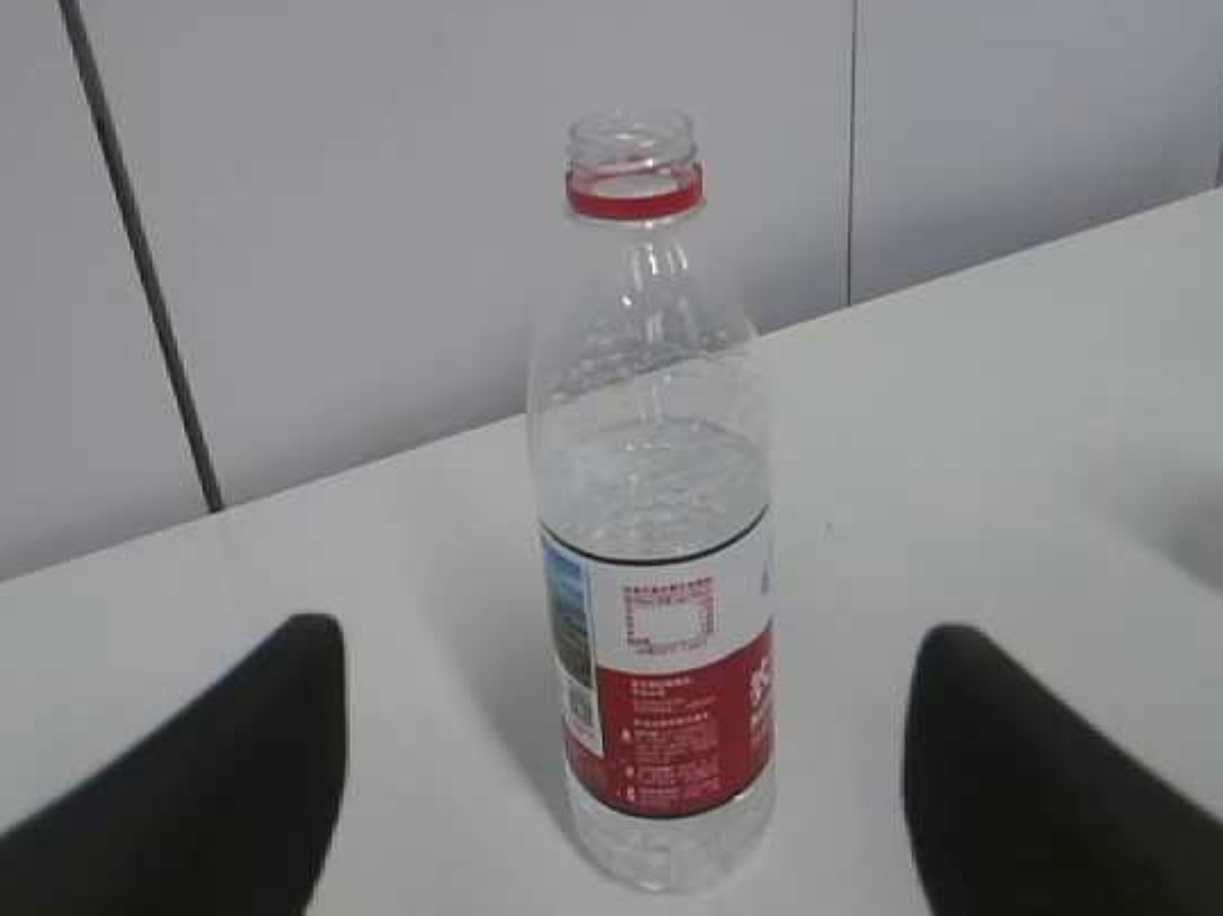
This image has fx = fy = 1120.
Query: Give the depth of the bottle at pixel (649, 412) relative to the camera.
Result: ~9.9 inches
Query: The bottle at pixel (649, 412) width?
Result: ~2.2 inches
